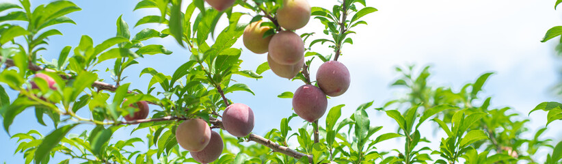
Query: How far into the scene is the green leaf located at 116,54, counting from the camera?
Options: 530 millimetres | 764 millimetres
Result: 764 millimetres
